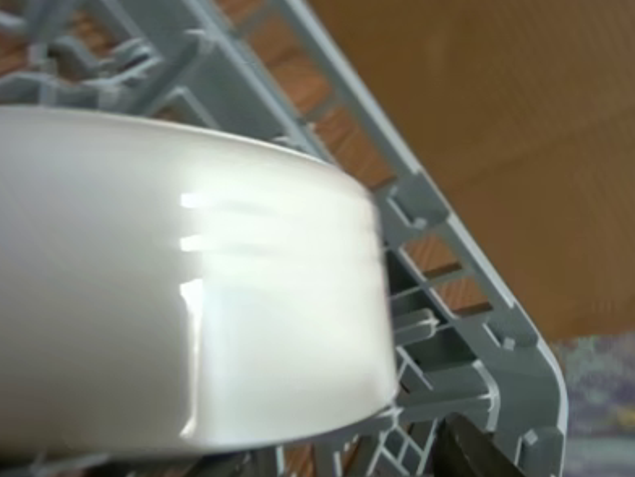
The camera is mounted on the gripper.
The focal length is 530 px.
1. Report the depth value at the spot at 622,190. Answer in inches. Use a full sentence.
The spot at 622,190 lies at roughly 15.4 in from the camera.
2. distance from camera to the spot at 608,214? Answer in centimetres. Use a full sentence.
Seen from the camera, the spot at 608,214 lies at a depth of 40.8 cm.
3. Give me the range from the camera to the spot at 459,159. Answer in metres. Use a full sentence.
The spot at 459,159 is at a depth of 0.435 m.
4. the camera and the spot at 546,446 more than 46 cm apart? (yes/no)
no
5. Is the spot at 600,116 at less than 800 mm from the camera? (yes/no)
yes
